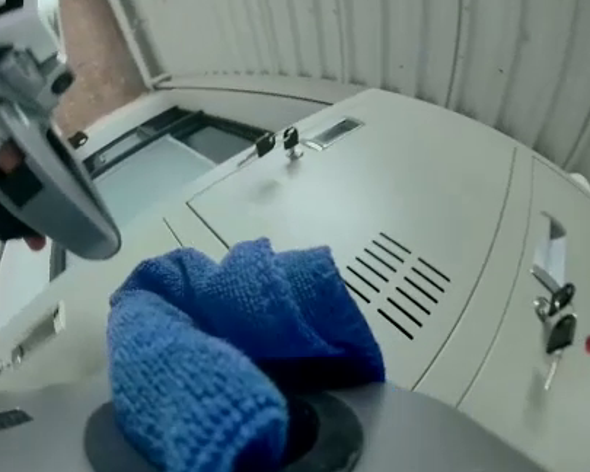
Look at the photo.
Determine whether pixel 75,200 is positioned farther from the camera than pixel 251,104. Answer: No
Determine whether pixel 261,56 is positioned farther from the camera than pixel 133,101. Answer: No
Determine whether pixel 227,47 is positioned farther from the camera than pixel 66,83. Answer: Yes
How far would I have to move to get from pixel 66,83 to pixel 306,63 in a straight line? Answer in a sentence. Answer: In the real scene, pixel 66,83 and pixel 306,63 are separated by 197 cm, point to point.
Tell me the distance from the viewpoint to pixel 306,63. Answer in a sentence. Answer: The distance between the lens and pixel 306,63 is 155 cm.
